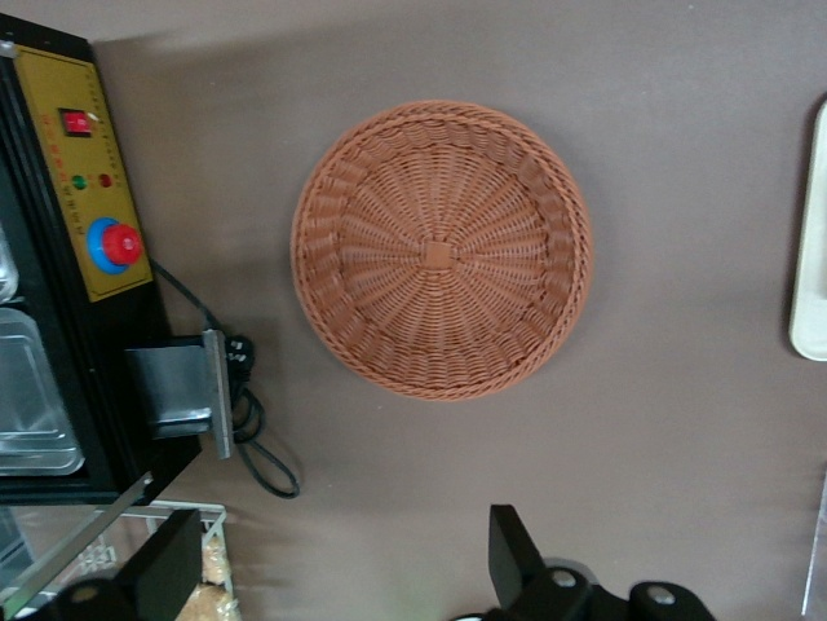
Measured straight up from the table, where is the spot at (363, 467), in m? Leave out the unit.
0.000
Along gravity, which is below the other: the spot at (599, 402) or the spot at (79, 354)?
spot at (599, 402)
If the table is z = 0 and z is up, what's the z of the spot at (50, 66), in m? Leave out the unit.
0.078
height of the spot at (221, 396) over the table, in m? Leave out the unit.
0.075
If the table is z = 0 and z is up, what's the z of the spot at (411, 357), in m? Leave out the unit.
0.024
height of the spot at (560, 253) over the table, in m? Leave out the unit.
0.035
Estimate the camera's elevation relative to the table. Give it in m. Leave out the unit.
0.532
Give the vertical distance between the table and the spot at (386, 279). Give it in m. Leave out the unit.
0.017
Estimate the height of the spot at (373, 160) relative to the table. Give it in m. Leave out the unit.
0.027
